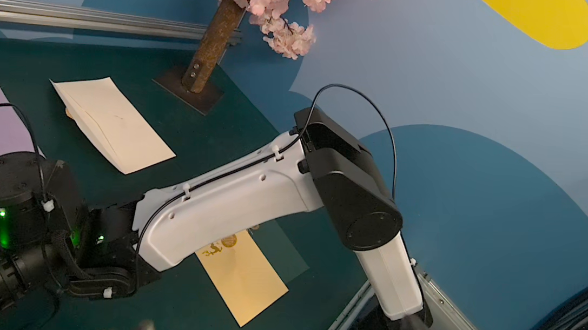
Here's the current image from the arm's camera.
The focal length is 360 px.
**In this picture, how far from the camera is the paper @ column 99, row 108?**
About 0.637 metres from the camera.

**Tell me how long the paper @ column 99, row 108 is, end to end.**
I'd guess 0.201 metres.

